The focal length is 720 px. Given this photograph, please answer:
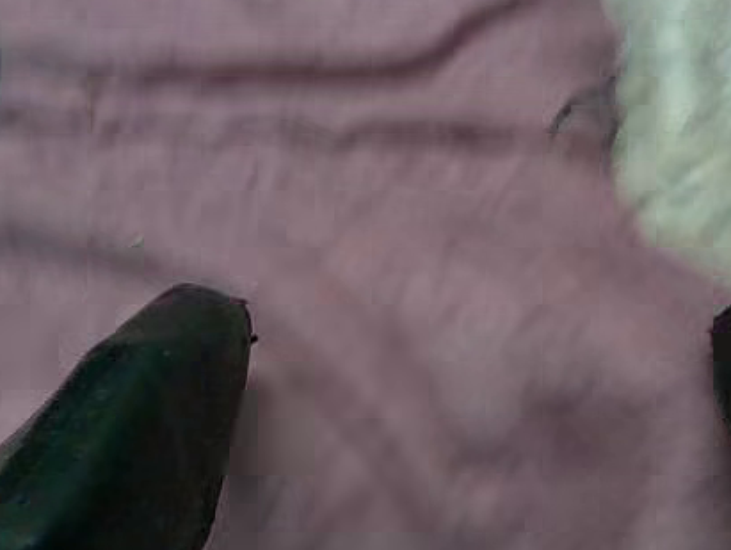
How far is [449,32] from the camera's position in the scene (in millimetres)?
201

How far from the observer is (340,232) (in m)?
0.13

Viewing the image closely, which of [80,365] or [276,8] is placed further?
[276,8]

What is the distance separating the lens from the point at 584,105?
7.88 inches

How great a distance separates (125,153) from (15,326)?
0.159 ft

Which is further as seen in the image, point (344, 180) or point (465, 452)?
point (344, 180)

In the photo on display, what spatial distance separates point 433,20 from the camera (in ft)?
0.67

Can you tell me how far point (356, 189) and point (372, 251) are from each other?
2.1 cm

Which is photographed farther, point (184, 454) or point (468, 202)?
point (468, 202)

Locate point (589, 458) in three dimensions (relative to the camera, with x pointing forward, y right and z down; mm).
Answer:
(98, 31, 25)

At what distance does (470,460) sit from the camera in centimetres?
10.3

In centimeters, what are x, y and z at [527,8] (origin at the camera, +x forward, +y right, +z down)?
(21.7, 4.9, -8.1)

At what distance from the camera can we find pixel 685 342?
0.10m

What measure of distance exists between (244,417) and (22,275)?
0.05 m

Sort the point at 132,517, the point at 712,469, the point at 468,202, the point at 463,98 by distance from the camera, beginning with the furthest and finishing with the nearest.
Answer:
the point at 463,98
the point at 468,202
the point at 712,469
the point at 132,517

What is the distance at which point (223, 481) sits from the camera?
95 mm

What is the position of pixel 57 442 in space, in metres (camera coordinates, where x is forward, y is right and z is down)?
(0.064, -0.026, 0.014)

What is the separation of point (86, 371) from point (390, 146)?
10.3cm

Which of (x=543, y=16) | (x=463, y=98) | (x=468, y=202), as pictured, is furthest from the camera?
(x=543, y=16)

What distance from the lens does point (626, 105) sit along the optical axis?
225 millimetres

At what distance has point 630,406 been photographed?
98 mm

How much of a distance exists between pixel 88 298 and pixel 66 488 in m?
0.07
